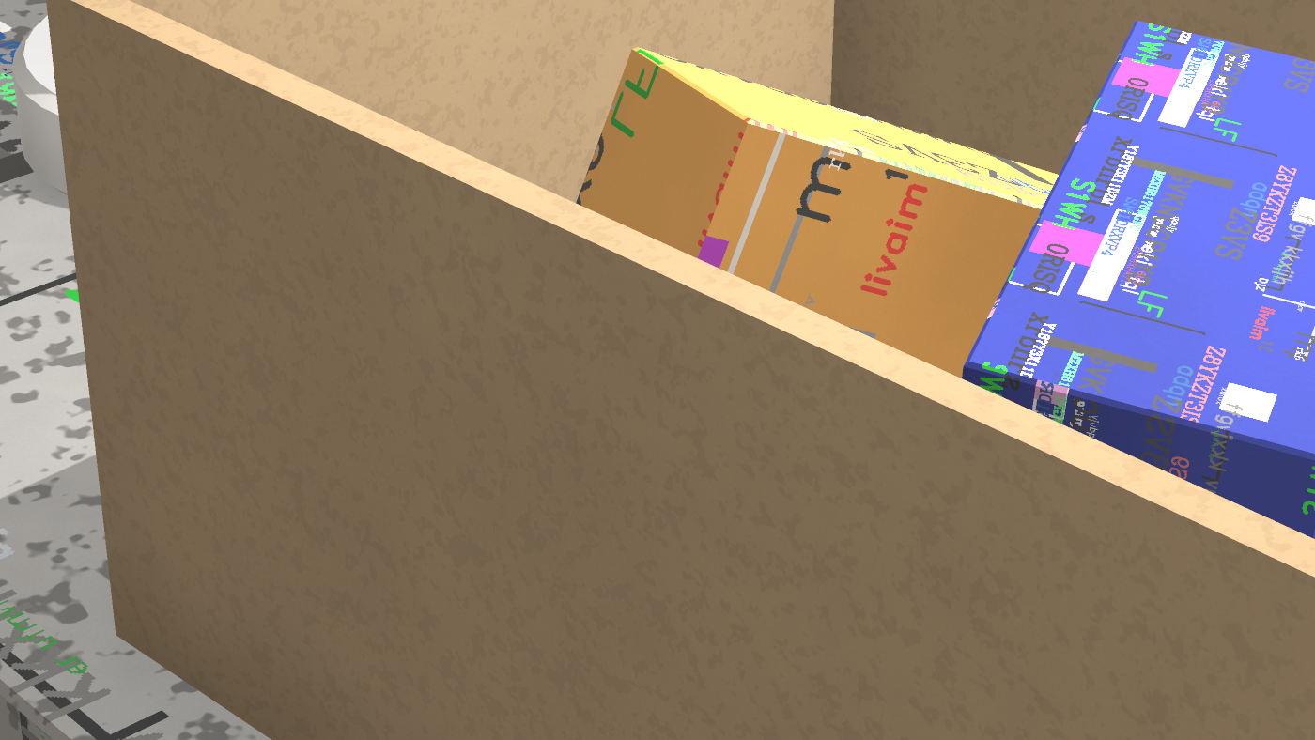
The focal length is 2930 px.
The estimated depth of the point at (846, 414) from the camera is 497 mm.
The point at (532, 710) sits 598 mm from the camera.
The z-distance from the camera to the point at (804, 452) is 508 mm.
The point at (174, 218) is at a depth of 627 mm.
A string stretched from the point at (804, 452) to the point at (501, 323) would measure 77 mm.
The estimated depth of the point at (367, 315) from the camera is 588 mm.
Along the camera's viewing axis, the point at (501, 323) is 557 mm out.
The point at (694, 515) lies at roughly 537 mm from the camera.
